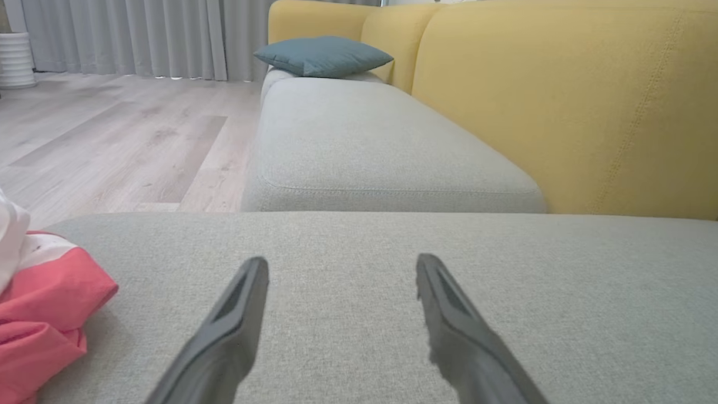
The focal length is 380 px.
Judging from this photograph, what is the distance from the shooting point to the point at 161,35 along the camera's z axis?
10.787 ft

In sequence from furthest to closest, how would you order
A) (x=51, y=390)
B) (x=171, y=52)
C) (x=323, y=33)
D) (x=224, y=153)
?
(x=171, y=52) > (x=323, y=33) > (x=224, y=153) > (x=51, y=390)

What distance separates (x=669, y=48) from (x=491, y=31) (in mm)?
532

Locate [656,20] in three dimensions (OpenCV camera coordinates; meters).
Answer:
(0.466, -0.284, 0.615)

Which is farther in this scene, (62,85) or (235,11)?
(235,11)

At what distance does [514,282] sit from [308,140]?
0.522 metres

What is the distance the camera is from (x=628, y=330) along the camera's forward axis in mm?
296

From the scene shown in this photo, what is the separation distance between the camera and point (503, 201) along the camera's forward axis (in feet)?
2.272

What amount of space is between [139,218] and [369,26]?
238.4 centimetres

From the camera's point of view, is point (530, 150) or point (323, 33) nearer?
point (530, 150)

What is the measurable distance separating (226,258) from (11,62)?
3.242 metres

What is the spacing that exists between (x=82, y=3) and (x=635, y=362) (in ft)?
13.673

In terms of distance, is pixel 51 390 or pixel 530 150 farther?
pixel 530 150

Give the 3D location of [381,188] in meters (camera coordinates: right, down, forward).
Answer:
(0.038, -0.022, 0.649)

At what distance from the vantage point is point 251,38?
136.04 inches

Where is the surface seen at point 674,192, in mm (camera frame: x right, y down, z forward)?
(552, -17, 672)

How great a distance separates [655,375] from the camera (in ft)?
0.847

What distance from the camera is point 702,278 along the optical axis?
384 millimetres

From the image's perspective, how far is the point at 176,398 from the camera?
0.059m

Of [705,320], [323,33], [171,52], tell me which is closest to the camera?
[705,320]

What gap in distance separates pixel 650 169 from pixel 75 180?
1661 millimetres

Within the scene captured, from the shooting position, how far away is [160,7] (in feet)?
10.507

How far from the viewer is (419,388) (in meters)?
0.231
